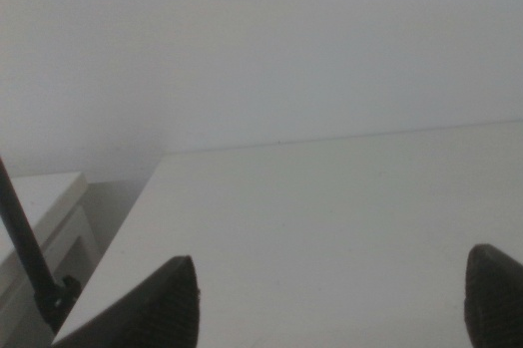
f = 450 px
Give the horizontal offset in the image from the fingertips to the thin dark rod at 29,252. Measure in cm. left: 26.6 cm
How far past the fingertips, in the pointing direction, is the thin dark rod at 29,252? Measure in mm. 258 mm
